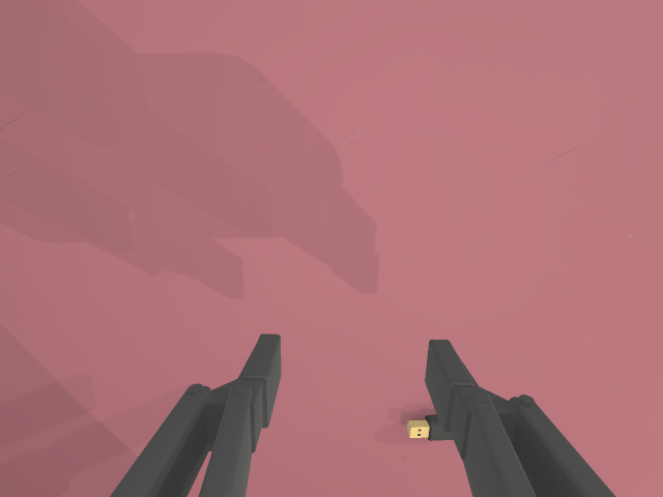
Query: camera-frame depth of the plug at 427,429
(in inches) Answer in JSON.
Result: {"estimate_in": 9.2}
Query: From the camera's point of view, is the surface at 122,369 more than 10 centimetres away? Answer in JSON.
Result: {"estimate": true}
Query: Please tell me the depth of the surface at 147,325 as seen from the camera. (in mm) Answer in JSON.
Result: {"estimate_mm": 212}
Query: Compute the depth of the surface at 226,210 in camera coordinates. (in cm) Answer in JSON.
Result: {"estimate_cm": 19.8}
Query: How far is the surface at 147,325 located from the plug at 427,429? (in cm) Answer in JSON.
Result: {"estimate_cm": 17.8}
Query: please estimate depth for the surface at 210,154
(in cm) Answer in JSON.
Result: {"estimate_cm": 18.9}
